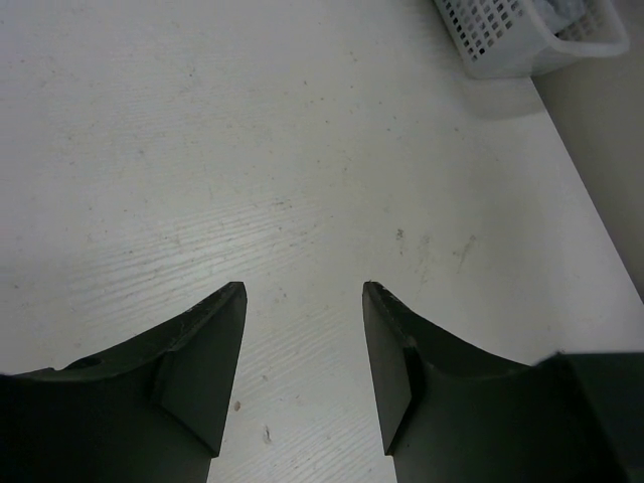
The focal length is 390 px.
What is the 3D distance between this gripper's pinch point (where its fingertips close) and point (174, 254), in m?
0.135

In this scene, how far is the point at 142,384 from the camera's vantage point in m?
0.066

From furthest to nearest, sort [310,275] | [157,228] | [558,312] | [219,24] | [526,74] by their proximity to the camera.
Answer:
[526,74]
[558,312]
[219,24]
[310,275]
[157,228]

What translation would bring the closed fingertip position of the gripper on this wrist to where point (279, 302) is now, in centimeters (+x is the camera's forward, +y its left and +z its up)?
(12.9, 2.0, -2.3)

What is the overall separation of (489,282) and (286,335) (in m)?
0.234

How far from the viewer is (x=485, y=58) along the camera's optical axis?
0.451 meters

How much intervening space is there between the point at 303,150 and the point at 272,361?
17.1 cm

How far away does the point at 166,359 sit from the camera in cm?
7.7

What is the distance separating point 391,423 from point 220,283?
18.5 centimetres

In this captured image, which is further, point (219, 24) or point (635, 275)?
point (635, 275)

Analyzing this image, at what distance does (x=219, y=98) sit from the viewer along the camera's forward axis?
0.302 metres

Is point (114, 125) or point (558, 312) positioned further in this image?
point (558, 312)

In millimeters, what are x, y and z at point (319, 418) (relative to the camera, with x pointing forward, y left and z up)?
(270, -3, -118)

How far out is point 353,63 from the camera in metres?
0.388

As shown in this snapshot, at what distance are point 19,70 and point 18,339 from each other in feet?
0.533

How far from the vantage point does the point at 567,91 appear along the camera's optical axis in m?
0.580

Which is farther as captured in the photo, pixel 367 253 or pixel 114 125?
pixel 367 253

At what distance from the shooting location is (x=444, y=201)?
0.396 m

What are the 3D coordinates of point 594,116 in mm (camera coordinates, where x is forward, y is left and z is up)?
(564, -407, 190)

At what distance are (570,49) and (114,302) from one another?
1.572ft

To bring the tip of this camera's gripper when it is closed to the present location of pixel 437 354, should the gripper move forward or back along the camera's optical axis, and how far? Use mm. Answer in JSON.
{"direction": "back", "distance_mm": 72}

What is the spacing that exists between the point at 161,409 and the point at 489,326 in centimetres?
36.7

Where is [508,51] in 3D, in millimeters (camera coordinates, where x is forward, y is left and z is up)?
(428, -214, 215)

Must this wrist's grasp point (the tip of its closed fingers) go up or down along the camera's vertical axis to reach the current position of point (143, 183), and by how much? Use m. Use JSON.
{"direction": "up", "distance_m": 0.058}

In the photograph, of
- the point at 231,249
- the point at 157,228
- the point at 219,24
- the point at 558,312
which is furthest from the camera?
the point at 558,312

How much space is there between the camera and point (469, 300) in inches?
14.75

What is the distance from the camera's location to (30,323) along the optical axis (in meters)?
0.206
